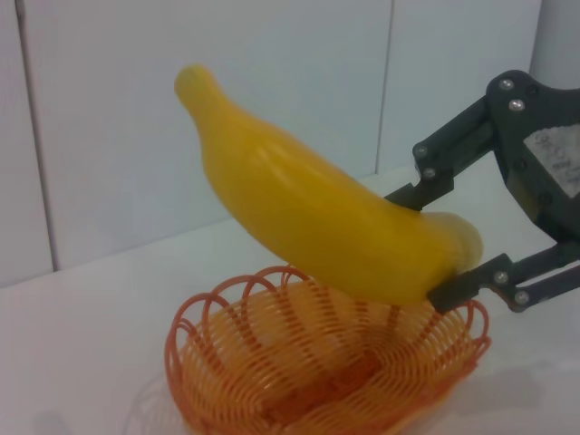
Prompt: I'd like to know which is nearer the camera: pixel (494,230) or pixel (109,301).
[1] pixel (494,230)
[2] pixel (109,301)
Response: [2] pixel (109,301)

Prompt: I'd like to know which is nearer the camera: pixel (387,159) or pixel (372,362).
[1] pixel (372,362)
[2] pixel (387,159)
Response: [1] pixel (372,362)

Prompt: I'd like to know which is nearer the camera: pixel (26,412) or pixel (497,344).
[1] pixel (26,412)
[2] pixel (497,344)
Response: [1] pixel (26,412)

